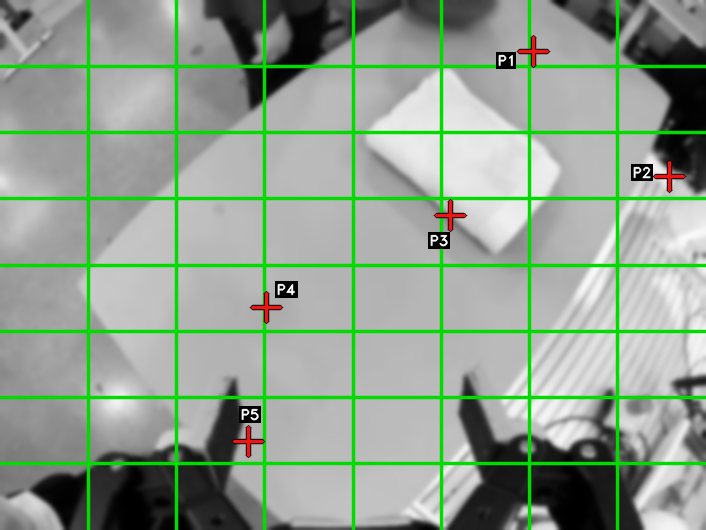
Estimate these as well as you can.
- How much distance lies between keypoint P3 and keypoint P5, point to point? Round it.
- About 42 cm.
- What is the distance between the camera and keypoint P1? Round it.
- Depth: 71 cm.
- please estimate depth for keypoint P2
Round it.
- 81 cm, roughly.
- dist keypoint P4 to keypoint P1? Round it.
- 74 cm
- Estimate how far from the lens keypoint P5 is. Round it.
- 50 cm, roughly.
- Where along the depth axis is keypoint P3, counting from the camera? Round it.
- Depth: 57 cm.
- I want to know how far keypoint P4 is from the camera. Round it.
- 55 cm.
